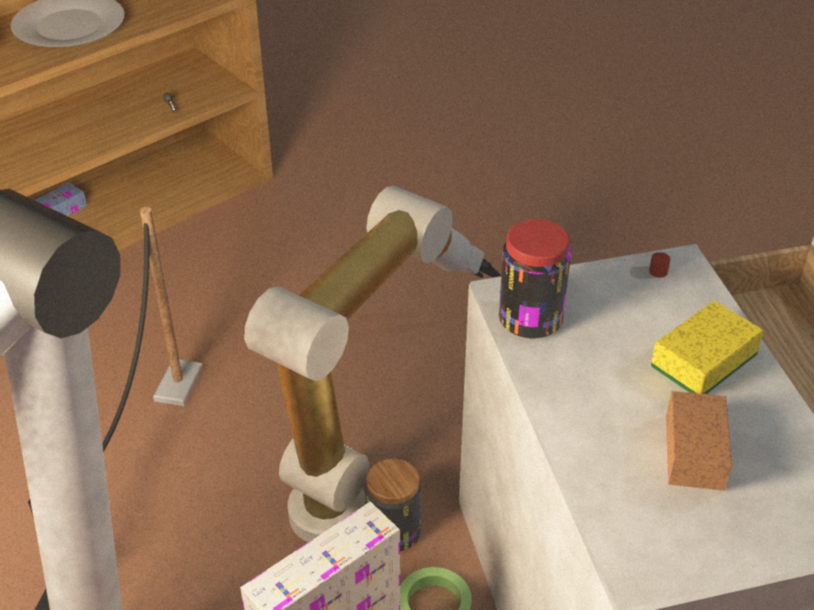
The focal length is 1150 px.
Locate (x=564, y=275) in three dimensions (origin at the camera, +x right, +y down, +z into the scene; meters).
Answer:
(0.184, -0.035, 1.349)

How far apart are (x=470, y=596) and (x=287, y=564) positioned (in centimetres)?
39.0

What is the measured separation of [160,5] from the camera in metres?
2.096

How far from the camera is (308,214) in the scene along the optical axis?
2.318 metres

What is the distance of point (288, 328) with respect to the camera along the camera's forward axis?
1420mm

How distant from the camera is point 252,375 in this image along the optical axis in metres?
1.984

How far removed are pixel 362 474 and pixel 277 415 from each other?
27.9cm

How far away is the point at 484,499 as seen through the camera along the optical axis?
1.600 m

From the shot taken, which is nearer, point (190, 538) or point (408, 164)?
point (190, 538)

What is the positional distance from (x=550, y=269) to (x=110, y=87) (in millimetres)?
1259

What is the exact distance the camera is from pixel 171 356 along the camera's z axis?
75.15 inches

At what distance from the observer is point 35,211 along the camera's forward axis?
107.5 cm

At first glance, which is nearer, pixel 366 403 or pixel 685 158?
pixel 366 403

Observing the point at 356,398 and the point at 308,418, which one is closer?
the point at 308,418

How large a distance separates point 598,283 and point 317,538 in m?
0.478

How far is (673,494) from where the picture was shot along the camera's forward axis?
1.227 meters

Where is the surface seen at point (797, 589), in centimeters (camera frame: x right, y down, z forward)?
(39.5, 28.8, 116.6)
